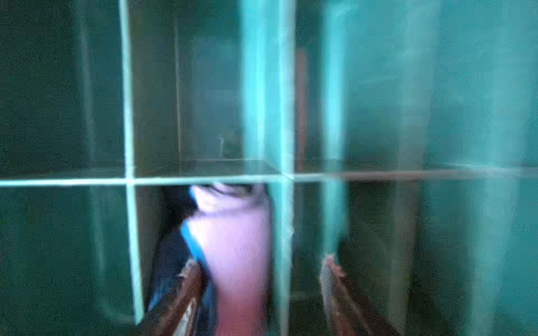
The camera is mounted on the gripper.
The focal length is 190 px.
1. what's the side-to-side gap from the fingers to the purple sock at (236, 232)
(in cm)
1.1 cm left
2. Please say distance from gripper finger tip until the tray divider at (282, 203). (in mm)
Approx. 37 mm
